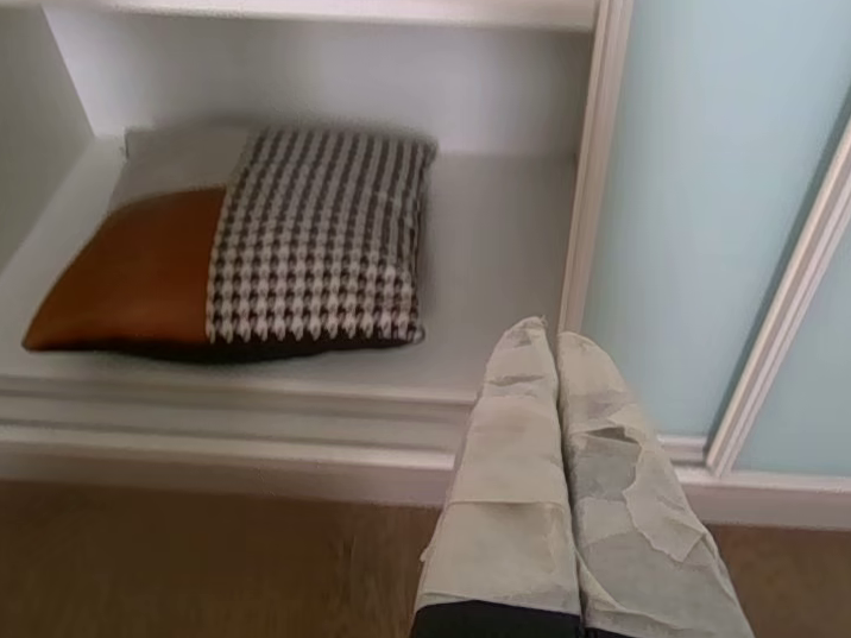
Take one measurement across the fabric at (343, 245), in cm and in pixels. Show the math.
Real size ≈ 23.7 cm
Edge pixels: (215, 235), (419, 251)
Apparent size = √((419 − 215)² + (251 − 235)²) = 205 px
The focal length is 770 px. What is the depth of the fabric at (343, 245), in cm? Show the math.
Distance from the camera = focal length × real size / apparent size = 770 × 23.7 / 205 = 89.0 cm
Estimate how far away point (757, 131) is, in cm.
55.9
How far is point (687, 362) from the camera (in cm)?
77.1
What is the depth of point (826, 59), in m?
0.504
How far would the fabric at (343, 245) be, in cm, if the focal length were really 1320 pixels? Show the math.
Distance from the camera = focal length × real size / apparent size = 1320 × 23.7 / 205 = 152.6 cm
